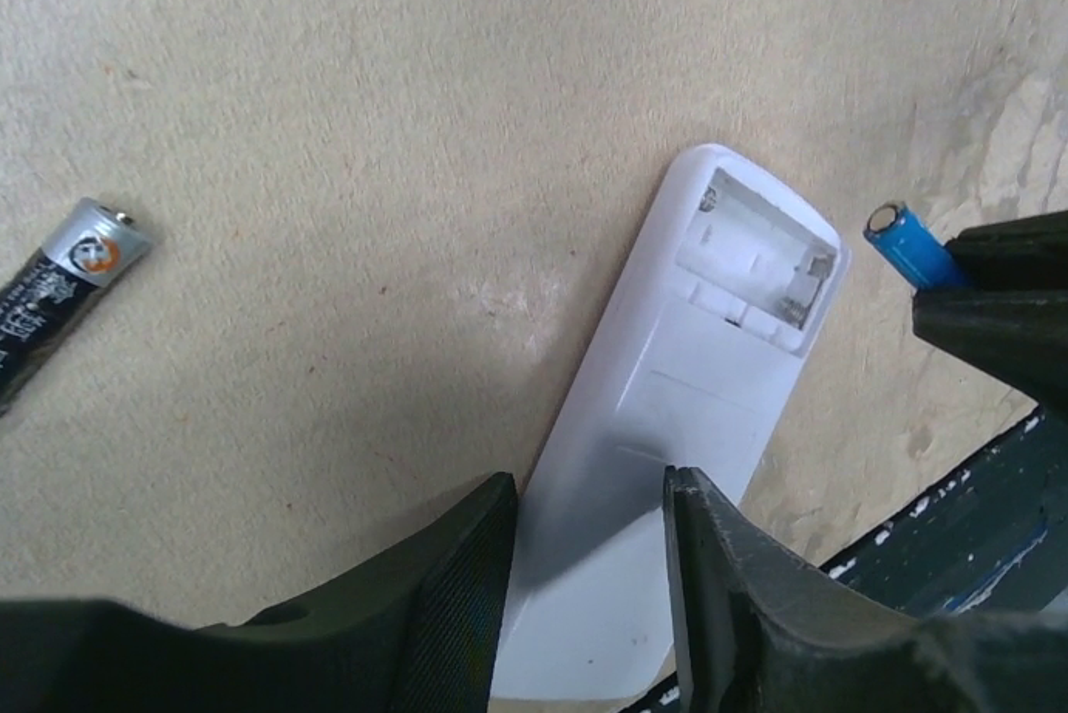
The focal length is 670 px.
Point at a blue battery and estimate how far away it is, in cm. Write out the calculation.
Location: (912, 251)
Edges: (875, 211), (950, 286)
Apparent size = sqrt((950 - 875)**2 + (286 - 211)**2) = 106 px
Physical size ~ 2.3 cm
Distance from the camera = focal length * physical size / apparent size = 670 * 2.3 / 106 = 14.5 cm
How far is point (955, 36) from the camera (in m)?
0.187
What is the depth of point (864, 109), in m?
0.177
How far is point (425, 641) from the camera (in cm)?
7.7
